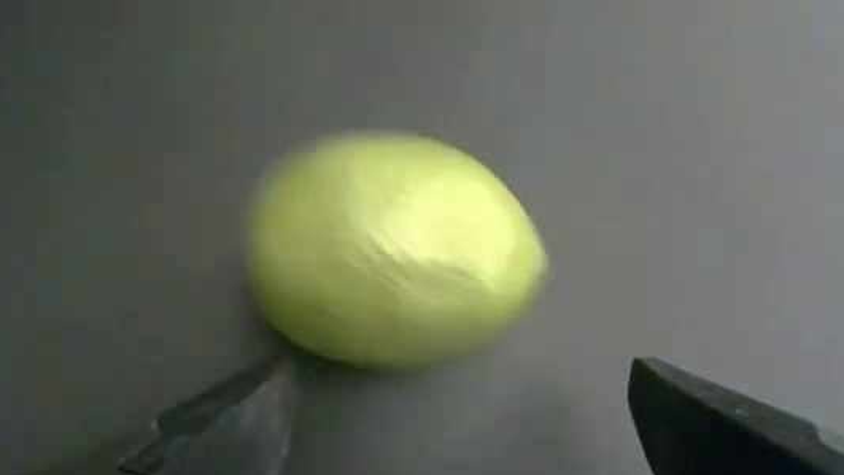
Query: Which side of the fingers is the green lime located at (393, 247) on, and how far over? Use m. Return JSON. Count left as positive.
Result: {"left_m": 0.016}
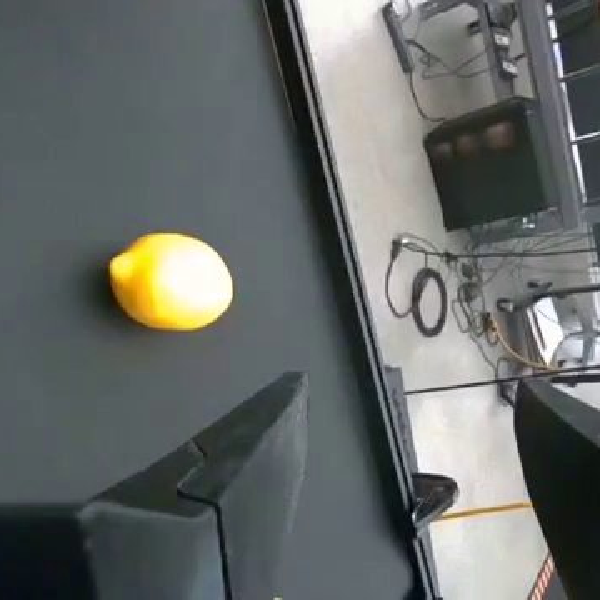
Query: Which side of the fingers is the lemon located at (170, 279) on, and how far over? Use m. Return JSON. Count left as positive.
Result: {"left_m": 0.113}
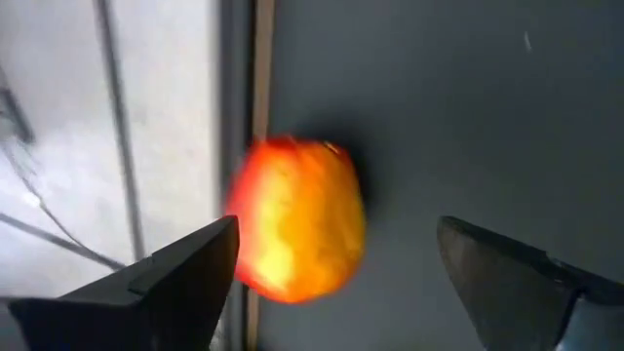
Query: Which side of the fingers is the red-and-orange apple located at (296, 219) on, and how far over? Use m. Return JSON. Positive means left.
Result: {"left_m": 0.018}
